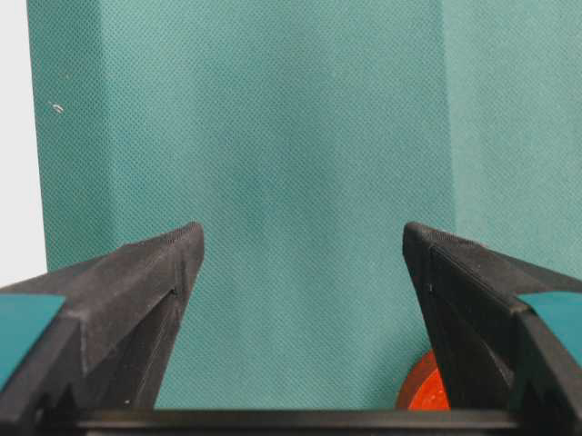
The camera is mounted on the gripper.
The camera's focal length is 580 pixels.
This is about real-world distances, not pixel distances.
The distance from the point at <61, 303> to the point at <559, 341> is 3 inches.
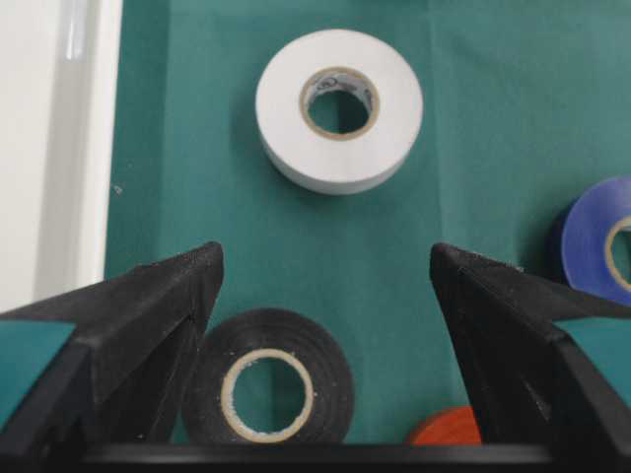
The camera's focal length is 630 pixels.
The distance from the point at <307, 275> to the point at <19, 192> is 5 inches.
